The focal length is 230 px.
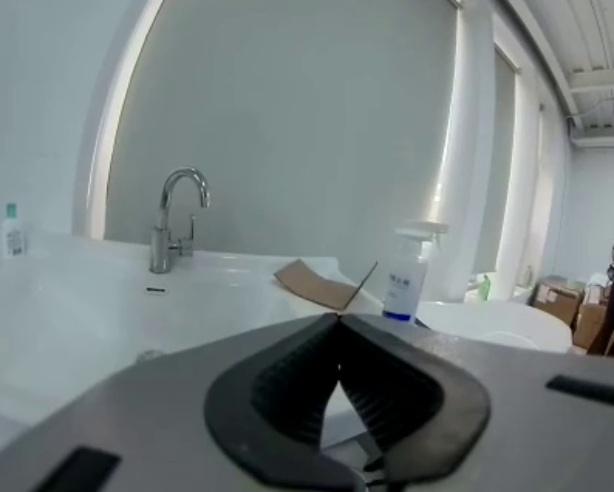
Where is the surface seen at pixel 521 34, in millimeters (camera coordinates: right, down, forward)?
(1824, -1748, 952)

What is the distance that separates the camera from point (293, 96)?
2.454ft

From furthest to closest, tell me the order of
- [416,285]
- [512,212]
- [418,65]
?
[512,212] > [418,65] > [416,285]

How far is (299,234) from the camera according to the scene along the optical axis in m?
0.915

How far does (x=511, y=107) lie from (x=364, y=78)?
5.522 feet

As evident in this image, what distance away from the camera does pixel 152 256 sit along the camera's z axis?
1.714ft

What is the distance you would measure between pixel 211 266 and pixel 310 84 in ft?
2.410

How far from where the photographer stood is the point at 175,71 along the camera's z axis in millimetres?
583

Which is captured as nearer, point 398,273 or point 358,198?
point 398,273

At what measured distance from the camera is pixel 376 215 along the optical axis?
104.4cm

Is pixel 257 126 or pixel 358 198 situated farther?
pixel 358 198

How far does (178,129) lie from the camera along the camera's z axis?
648 mm

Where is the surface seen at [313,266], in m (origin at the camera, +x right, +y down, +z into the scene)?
(0.019, 0.066, 0.738)

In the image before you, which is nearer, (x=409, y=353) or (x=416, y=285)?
(x=409, y=353)

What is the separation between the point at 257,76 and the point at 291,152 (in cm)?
30.4

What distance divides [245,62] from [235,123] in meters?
0.226

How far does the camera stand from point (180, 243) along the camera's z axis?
553mm

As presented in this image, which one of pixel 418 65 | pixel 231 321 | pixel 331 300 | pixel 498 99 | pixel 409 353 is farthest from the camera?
pixel 498 99

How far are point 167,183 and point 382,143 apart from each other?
0.879 metres

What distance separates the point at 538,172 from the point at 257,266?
2.650 metres

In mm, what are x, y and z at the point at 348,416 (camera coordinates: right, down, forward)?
(44, 208, 253)

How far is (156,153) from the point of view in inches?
25.47

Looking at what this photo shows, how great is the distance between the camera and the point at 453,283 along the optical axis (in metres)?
1.196
